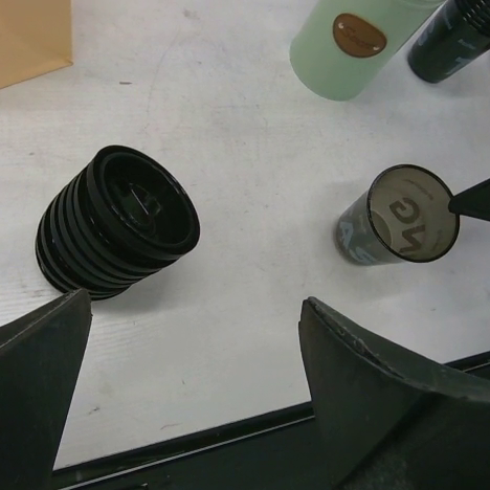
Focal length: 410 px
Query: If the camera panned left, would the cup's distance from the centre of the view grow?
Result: yes
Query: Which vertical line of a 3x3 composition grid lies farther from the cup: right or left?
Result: left
